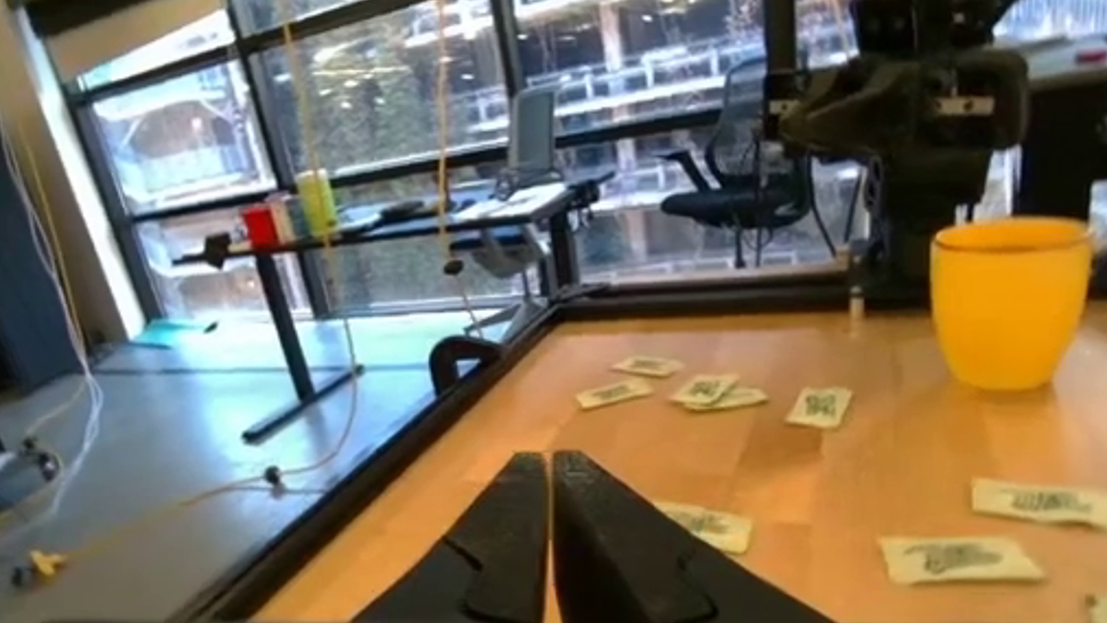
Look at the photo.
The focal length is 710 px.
distance camera to the yellow cup near (x=1011, y=265) ... 44.4 cm
the yellow cup near (x=1011, y=265) tip-to-tip length ... 12.3 cm
